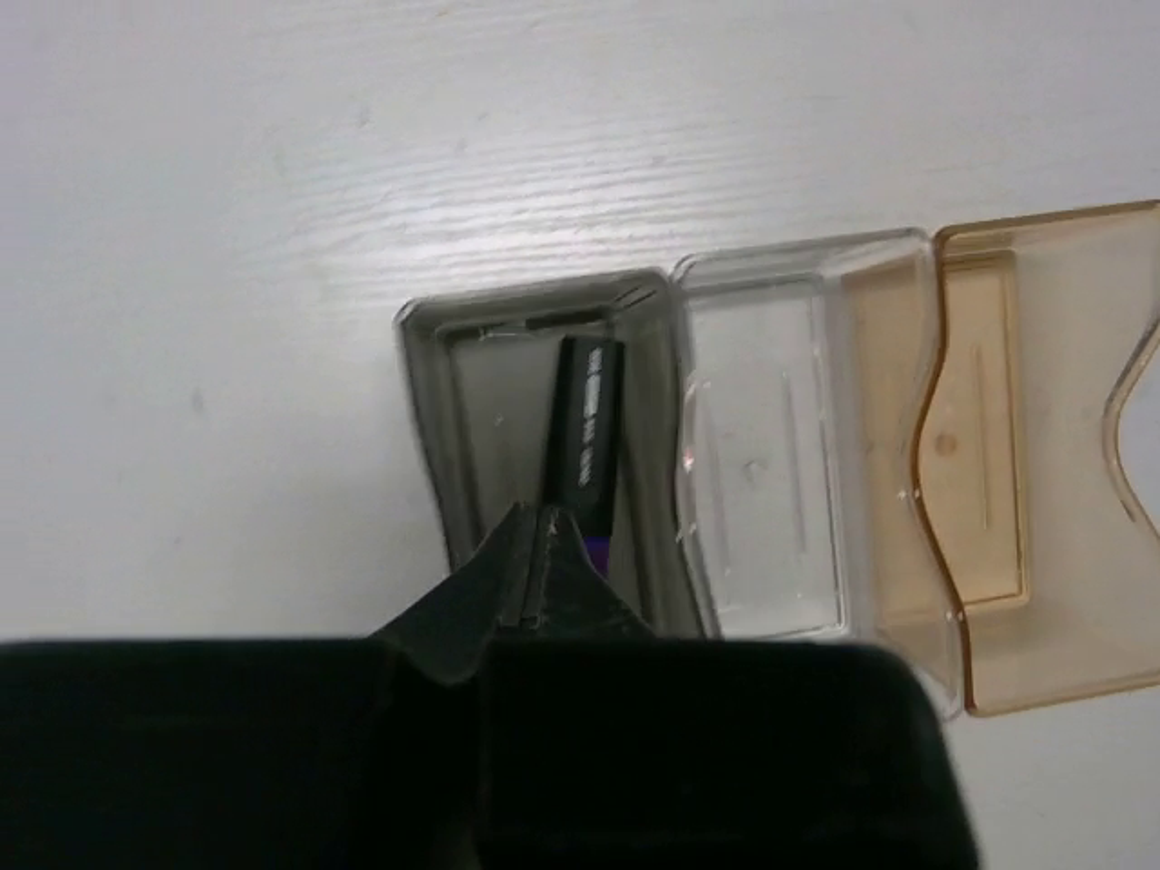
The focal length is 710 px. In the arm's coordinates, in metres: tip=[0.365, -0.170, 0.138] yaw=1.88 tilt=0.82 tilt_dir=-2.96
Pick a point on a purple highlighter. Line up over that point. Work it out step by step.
Purple highlighter: at (589, 370)
Where the gripper would land: (512, 462)
Error right in the image ≈ 0.027 m
Error up in the image ≈ 0.034 m
Image right, in the arm's axes = (cos(yaw), sin(yaw)) = (cos(1.88), sin(1.88)) = (-0.304, 0.953)
Image up, in the arm's axes = (-sin(yaw), cos(yaw)) = (-0.953, -0.304)
Move = error right · image right + error up · image up = 0.027 · (-0.304, 0.953) + 0.034 · (-0.953, -0.304) = (-0.041, 0.015) m
Goal = tip + move = (0.365, -0.170) + (-0.041, 0.015) = (0.324, -0.155) m
Length of the move = √((-0.041)² + 0.015²) = 0.044 m
Lined up before the move (within 0.02 m)? 0.044 ≥ 0.02, so no
